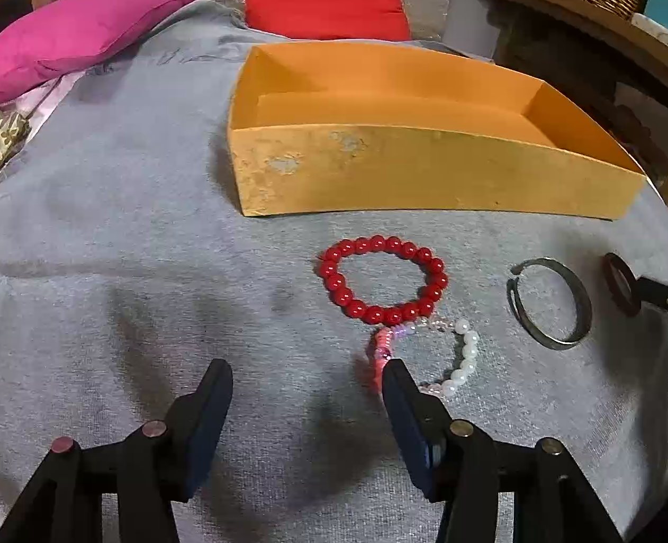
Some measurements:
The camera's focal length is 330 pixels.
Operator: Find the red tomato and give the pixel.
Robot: I can't answer that: there isn't a red tomato in the photo.
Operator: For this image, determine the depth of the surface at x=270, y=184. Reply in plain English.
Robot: The camera is separated from the surface at x=270, y=184 by 178 mm.
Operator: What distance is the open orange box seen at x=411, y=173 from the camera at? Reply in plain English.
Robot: The distance from the camera to the open orange box seen at x=411, y=173 is 183 mm.
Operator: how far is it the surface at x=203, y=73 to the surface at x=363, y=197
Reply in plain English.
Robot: As the crow flies, the surface at x=203, y=73 to the surface at x=363, y=197 is 346 mm.
